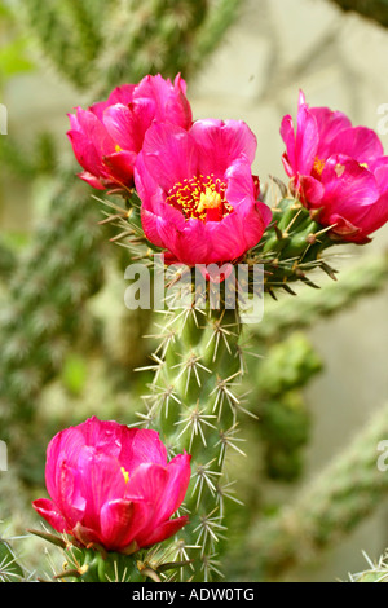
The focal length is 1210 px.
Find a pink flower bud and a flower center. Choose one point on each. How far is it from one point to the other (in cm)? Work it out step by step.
Pink flower bud: pixel (113, 485), depth ≈ 42.3 cm
Flower center: pixel (201, 198), depth ≈ 46.5 cm
Offset across the image ≈ 10.8 cm
Depth offset = 46.5 - 42.3 = 4.2 cm
Distance = √(offset across the image² + depth offset²) = √(10.8² + 4.2²) = 11.6 cm
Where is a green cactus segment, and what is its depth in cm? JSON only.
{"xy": [199, 419], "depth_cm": 49.3}
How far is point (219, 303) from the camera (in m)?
0.485
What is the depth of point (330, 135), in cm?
50.0
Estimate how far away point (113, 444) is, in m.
0.450
